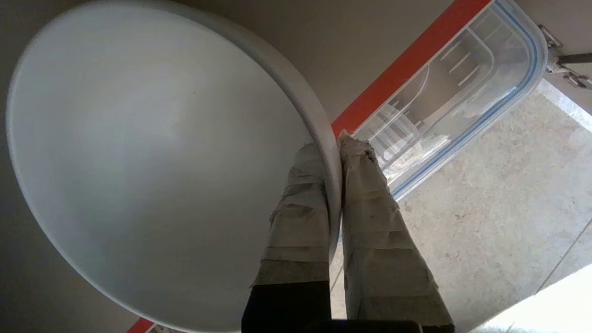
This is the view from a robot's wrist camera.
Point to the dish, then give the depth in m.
(x=149, y=155), 0.158 m

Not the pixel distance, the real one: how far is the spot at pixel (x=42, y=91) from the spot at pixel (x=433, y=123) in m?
Around 0.302 m.

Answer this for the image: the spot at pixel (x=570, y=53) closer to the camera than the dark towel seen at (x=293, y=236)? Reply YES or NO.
I can't find the dark towel in this picture.

